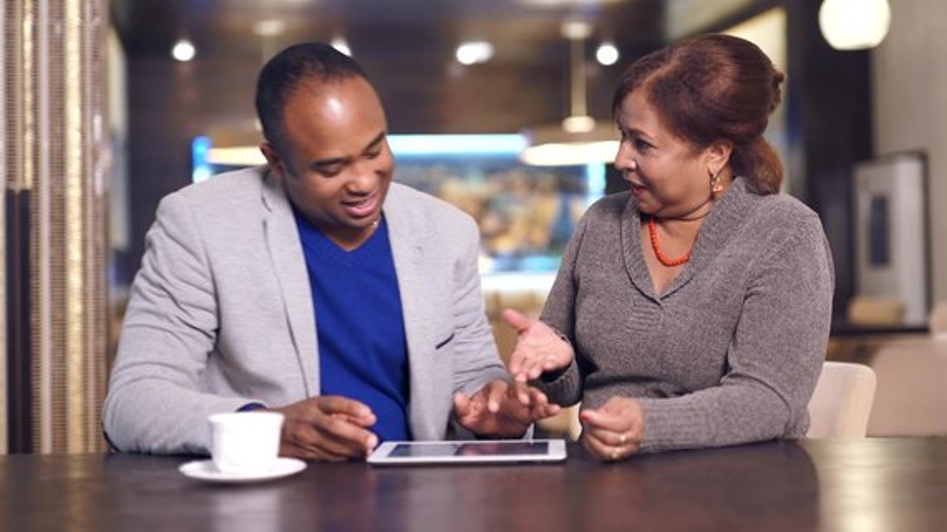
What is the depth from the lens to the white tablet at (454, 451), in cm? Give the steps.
Edge pixels: (370, 454), (566, 450)
True span across the view ~ 26.0 cm
Span in pixels = sqrt((566 - 370)**2 + (454 - 450)**2) = 196 px
Focal length ~ 1200 px
Depth = focal length * true span / span in pixels = 1200 * 26.0 / 196 = 159.2 cm
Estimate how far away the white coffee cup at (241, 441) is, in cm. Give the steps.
Edge pixels: (208, 422), (283, 422)
True span across the view ~ 9.0 cm
Span in pixels = 283 - 208 = 75 px
Depth = focal length * true span / span in pixels = 1200 * 9.0 / 75 = 144.0 cm
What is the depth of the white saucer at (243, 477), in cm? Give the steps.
Edge pixels: (178, 470), (307, 467)
True span across the view ~ 15.6 cm
Span in pixels = sqrt((307 - 178)**2 + (470 - 467)**2) = 129 px
Depth = focal length * true span / span in pixels = 1200 * 15.6 / 129 = 145.1 cm
